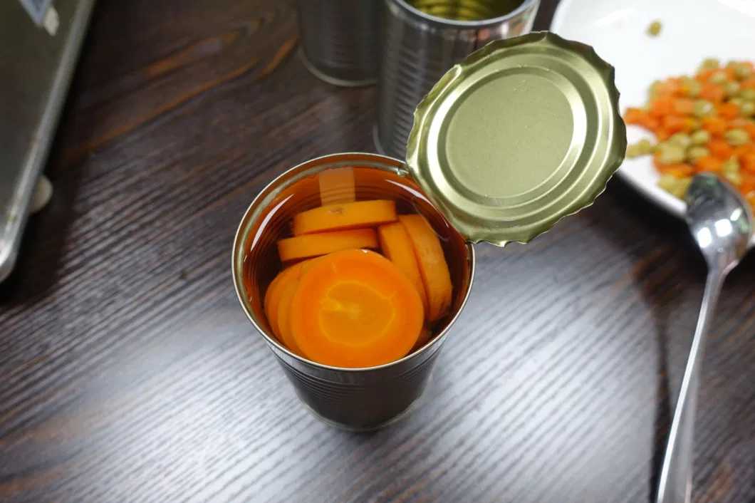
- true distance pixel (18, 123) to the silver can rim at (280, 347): 19.9 cm
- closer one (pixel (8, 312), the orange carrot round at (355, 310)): The orange carrot round at (355, 310)
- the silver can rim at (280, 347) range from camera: 22.3 cm
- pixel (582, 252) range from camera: 34.5 cm
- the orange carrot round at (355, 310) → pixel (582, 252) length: 13.9 cm
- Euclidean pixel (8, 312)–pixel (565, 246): 24.5 cm
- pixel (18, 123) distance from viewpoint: 34.4 cm
